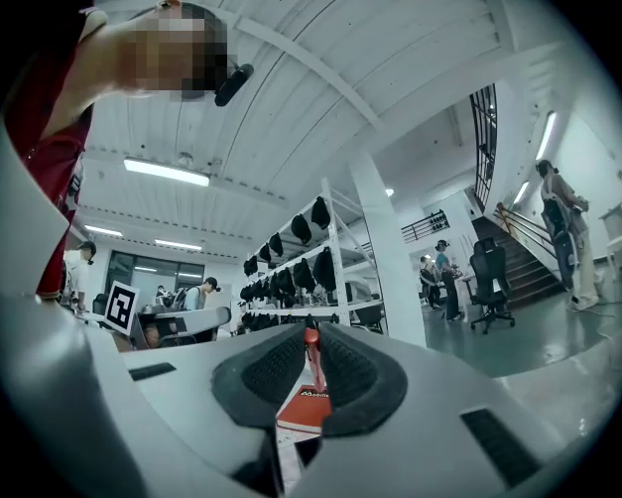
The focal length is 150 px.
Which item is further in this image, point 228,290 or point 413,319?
point 228,290

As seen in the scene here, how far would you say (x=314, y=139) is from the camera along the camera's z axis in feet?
5.28

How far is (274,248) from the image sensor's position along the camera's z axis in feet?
4.98

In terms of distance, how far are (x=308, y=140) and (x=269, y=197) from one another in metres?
1.18

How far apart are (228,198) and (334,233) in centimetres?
240.4

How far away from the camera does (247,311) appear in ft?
7.05

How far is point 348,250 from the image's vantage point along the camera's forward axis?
3.678 ft

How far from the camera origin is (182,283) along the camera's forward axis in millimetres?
4260

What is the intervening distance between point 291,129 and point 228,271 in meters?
5.04

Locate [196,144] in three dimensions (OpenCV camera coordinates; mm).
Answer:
(-1440, -1323, 1394)

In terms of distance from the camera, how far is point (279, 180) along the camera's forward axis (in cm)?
221.3

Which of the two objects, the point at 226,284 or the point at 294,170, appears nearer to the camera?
the point at 294,170

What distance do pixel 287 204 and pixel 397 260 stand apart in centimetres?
211.8

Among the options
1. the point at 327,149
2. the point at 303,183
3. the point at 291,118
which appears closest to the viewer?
the point at 291,118

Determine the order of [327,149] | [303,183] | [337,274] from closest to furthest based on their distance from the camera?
1. [337,274]
2. [327,149]
3. [303,183]

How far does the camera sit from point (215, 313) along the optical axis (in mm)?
184

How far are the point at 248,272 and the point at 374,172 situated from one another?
2232 mm

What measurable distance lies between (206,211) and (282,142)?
2.20 meters

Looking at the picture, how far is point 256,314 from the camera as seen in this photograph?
1790 mm

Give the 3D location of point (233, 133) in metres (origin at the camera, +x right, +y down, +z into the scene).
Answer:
(-0.913, -1.363, 1.396)

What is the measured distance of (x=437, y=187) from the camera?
174.19 inches

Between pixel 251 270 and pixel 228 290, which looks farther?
pixel 228 290

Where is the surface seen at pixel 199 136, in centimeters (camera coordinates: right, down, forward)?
(-134.2, -136.1, 131.0)
